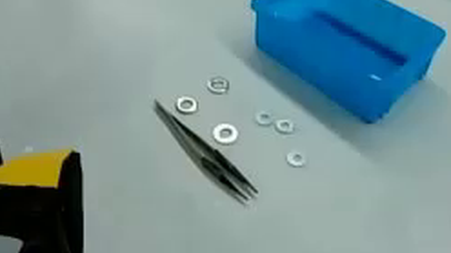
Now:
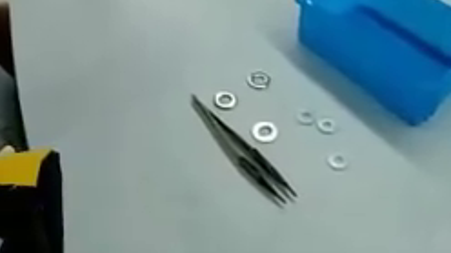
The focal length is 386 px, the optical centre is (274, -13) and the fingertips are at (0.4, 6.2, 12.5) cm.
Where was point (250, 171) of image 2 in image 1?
[212, 171]
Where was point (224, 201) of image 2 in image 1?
[188, 201]
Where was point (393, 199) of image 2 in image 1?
[351, 194]
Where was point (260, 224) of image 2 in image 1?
[225, 223]
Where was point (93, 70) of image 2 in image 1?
[60, 79]
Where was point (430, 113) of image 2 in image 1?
[385, 111]
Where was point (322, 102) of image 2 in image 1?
[280, 104]
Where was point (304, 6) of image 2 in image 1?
[260, 12]
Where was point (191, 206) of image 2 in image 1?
[157, 207]
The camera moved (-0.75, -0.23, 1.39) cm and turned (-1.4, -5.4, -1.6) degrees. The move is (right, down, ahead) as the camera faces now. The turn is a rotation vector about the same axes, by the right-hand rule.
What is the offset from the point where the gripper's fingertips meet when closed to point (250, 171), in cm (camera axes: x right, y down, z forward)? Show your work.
Same point in image 1: (212, 171)
Lens distortion: too large to triangulate
Depth ≈ 25.3 cm
Right of the camera ≈ -1.7 cm
Down from the camera ≈ 13.2 cm
From the fingertips = (right, down, depth) - fingertips = (-1.7, 13.2, 25.3) - (0.4, 6.2, 12.5) = (-2.1, 7.0, 12.8) cm
Is that point where the fingertips would close? no
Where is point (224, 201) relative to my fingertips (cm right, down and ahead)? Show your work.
Same point in image 1: (188, 201)
Lens distortion: too large to triangulate
Depth ≈ 23.1 cm
Right of the camera ≈ -3.4 cm
Down from the camera ≈ 14.4 cm
From the fingertips = (right, down, depth) - fingertips = (-3.4, 14.4, 23.1) - (0.4, 6.2, 12.5) = (-3.8, 8.2, 10.6) cm
Is that point where the fingertips would close? no
